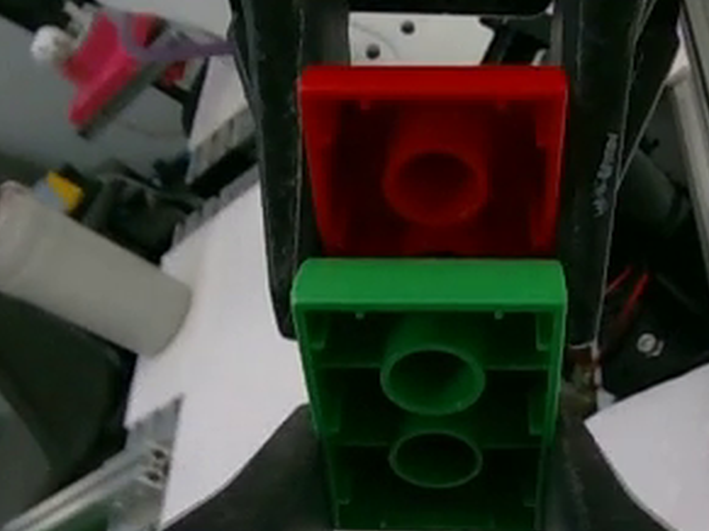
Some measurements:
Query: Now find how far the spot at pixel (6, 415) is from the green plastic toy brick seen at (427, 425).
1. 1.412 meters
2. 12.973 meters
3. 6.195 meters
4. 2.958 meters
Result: 4
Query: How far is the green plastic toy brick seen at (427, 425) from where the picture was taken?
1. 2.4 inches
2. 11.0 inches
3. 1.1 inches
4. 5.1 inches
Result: 4
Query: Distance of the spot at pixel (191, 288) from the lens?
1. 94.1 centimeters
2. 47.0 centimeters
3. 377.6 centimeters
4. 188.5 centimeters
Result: 1
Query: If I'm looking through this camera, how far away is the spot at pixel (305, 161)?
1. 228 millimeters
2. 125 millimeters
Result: 2
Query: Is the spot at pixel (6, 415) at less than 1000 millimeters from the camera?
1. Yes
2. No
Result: 2
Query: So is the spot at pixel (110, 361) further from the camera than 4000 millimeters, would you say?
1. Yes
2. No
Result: 2
